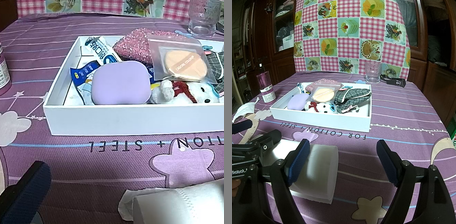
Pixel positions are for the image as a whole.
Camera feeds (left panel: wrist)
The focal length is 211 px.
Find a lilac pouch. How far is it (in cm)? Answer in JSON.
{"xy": [120, 87], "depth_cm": 21.7}
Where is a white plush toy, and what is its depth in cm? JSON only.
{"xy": [183, 91], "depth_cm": 21.3}
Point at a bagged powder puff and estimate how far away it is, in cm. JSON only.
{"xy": [182, 63], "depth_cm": 23.3}
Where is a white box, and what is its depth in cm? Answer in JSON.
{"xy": [163, 116], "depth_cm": 19.9}
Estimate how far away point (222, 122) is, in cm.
21.1
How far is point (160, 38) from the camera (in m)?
0.270
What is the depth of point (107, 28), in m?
0.510
